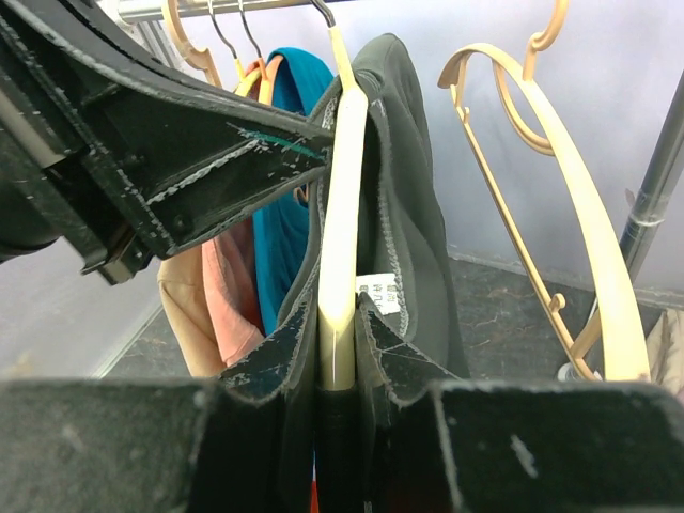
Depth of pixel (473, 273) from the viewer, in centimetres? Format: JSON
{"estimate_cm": 75.7}
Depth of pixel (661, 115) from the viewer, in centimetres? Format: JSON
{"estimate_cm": 46.1}
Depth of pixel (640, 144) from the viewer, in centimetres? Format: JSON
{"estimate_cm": 49.2}
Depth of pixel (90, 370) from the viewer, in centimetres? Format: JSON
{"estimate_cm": 80.5}
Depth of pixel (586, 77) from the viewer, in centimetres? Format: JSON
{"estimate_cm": 46.6}
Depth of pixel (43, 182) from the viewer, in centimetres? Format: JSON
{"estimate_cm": 13.2}
